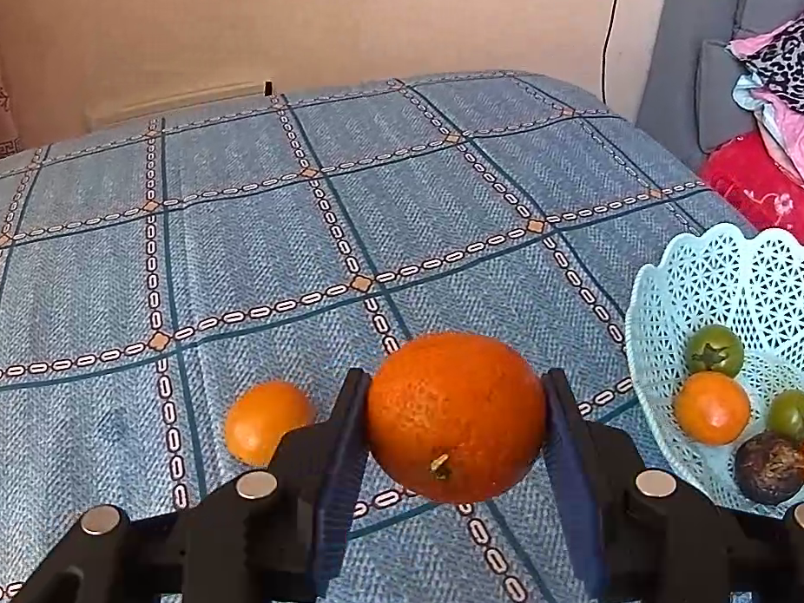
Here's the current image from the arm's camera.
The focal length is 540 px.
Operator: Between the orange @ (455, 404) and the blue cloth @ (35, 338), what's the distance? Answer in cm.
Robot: 28.7 cm
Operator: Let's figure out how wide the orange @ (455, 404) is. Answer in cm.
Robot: 3.6 cm
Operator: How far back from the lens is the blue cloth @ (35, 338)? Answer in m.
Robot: 0.242 m
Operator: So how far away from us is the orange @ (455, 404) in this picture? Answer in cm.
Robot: 9.8 cm
